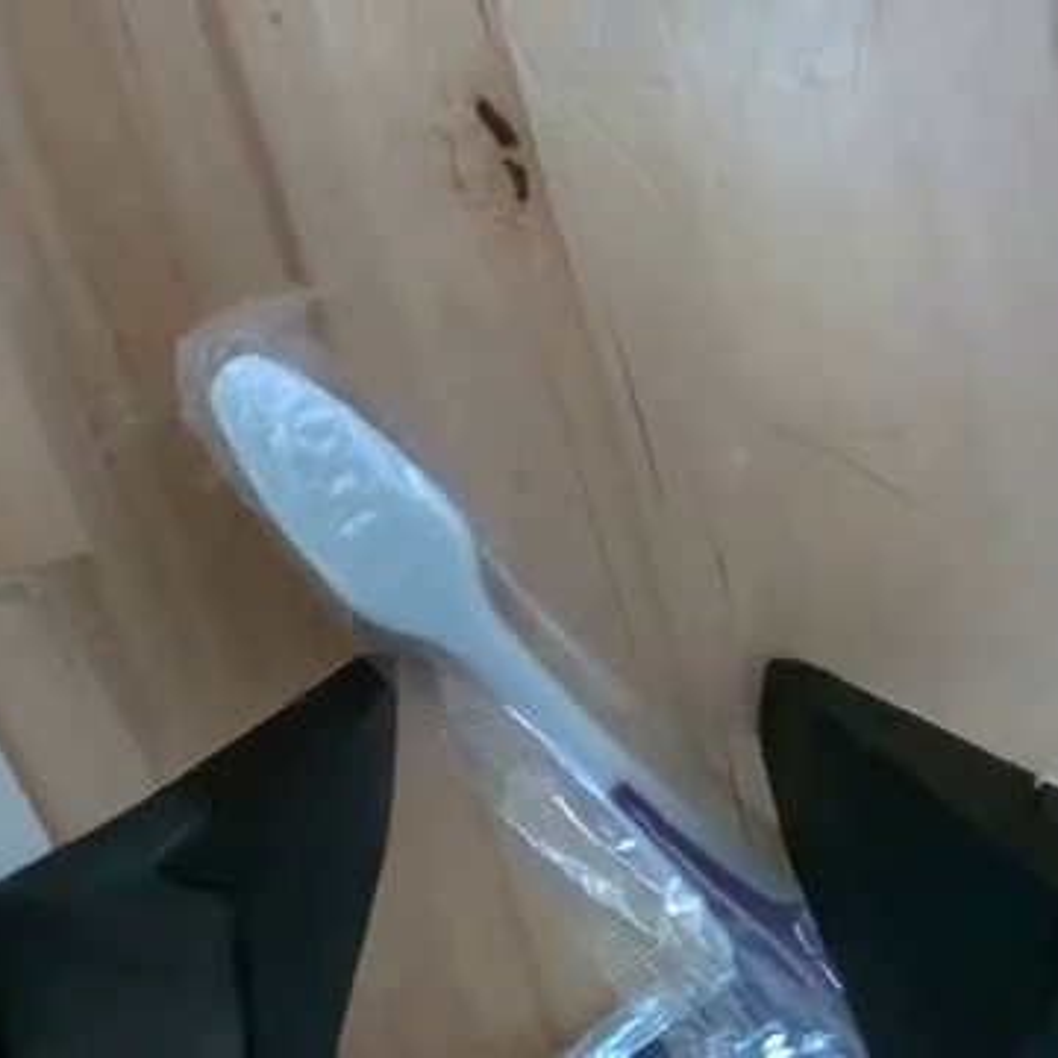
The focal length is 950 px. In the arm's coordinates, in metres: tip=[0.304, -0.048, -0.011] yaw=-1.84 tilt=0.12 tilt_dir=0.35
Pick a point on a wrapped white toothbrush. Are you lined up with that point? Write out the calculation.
Wrapped white toothbrush: at (407, 592)
Where the gripper would land: (585, 696)
Offset right in the image ≈ -0.020 m
Offset up in the image ≈ 0.012 m
Image right, in the arm's axes = (cos(yaw), sin(yaw)) = (cos(-1.84), sin(-1.84)) = (-0.266, -0.964)
Image up, in the arm's axes = (-sin(yaw), cos(yaw)) = (0.964, -0.266)
Move = offset right × image right + offset up × image up = -0.020 × (-0.266, -0.964) + 0.012 × (0.964, -0.266) = (0.017, 0.016) m
Target = tip + move = (0.304, -0.048) + (0.017, 0.016) = (0.321, -0.032) m
Length of the move = √(0.017² + 0.016²) = 0.023 m
Lined up (within 0.02 m)? 0.023 ≥ 0.02, so no
